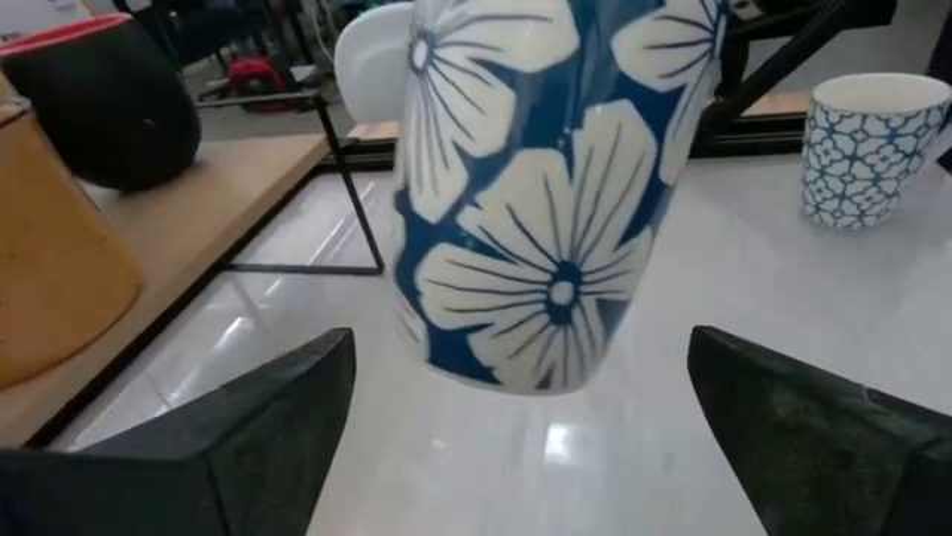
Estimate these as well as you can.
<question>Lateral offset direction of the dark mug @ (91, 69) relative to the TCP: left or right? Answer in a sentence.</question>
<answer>Horizontally, the dark mug @ (91, 69) is offset from the gripper to the left.</answer>
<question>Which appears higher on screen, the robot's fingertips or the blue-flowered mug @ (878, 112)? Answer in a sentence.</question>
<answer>In the picture, the blue-flowered mug @ (878, 112) appears higher than the robot's fingertips.</answer>
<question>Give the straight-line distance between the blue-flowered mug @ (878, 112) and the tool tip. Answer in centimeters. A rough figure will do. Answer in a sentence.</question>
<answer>The blue-flowered mug @ (878, 112) sits 38 cm from the gripper's fingertips.</answer>
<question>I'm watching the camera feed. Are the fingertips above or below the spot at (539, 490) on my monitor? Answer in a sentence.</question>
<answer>In the frame, the fingertips are above the spot at (539, 490).</answer>
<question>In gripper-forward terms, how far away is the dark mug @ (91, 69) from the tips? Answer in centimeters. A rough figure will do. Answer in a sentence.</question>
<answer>The forward offset of the dark mug @ (91, 69) from the gripper's fingertips along the tool axis is 24 cm.</answer>
